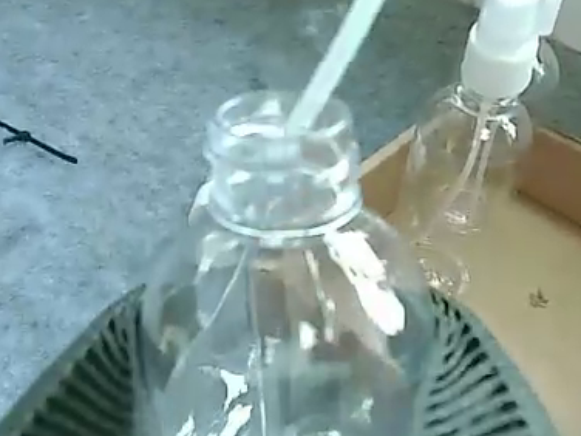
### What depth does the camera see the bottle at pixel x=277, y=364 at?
Approximately 9.9 cm

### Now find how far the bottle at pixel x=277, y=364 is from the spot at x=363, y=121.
Approximately 29.5 cm

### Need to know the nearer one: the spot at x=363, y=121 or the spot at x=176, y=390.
The spot at x=176, y=390

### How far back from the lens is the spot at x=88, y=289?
Approximately 28.8 cm

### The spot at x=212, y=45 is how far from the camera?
Approximately 42.4 cm

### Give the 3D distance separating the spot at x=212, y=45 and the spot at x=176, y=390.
Approximately 34.8 cm

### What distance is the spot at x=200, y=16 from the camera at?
Approximately 44.8 cm

